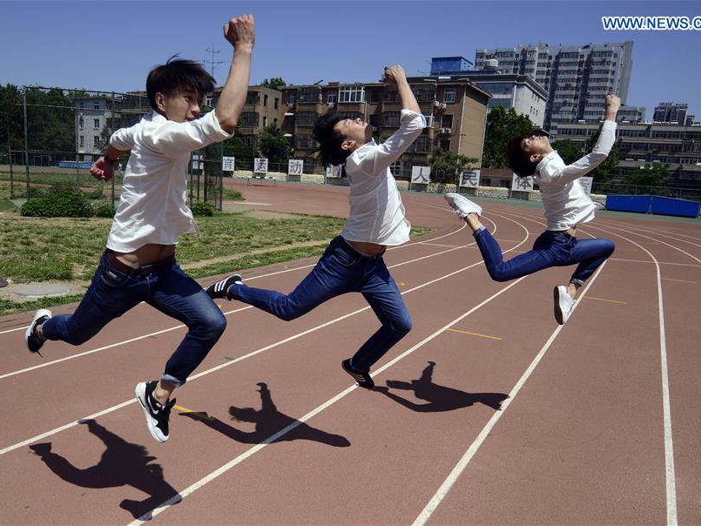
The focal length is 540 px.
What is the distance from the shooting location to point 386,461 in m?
3.48

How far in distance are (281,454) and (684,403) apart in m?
3.59

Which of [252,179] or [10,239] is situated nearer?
[10,239]

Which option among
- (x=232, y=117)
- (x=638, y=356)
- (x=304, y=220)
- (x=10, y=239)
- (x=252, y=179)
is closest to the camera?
(x=232, y=117)

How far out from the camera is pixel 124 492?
3.01m

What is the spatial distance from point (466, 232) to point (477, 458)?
1451 cm

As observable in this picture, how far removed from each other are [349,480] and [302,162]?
4964 cm

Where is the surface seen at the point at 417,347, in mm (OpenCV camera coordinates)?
(718, 909, 5828)

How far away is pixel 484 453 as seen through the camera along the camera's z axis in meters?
3.69

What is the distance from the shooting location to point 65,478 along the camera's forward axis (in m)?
3.08

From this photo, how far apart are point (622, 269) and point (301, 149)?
52.9m

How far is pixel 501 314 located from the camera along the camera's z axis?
293 inches

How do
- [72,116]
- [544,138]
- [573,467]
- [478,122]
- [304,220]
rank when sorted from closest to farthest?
[573,467] → [544,138] → [72,116] → [304,220] → [478,122]

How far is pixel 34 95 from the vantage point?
1549 cm

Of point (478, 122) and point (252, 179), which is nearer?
point (252, 179)

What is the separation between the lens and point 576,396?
4767 mm

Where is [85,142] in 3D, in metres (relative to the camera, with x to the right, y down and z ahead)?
(-7.86, -3.58, 16.12)

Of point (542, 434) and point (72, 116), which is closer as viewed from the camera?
point (542, 434)

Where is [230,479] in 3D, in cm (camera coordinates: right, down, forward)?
(-70, 127, 318)

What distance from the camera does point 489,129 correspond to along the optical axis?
63579mm

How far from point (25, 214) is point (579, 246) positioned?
15.1 metres

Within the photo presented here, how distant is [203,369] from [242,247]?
23.1 feet

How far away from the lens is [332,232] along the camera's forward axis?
15.7m
